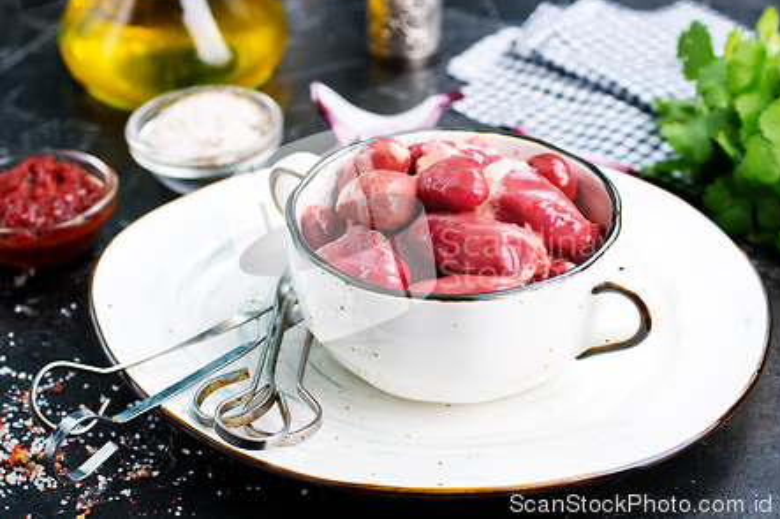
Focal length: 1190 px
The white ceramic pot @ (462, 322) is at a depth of 15.8 inches.
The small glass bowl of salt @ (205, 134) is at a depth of 24.7 inches.
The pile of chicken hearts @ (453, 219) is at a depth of 16.8 inches.
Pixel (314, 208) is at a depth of 17.6 inches.
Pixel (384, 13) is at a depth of 29.9 inches.
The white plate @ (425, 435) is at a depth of 16.6 inches.
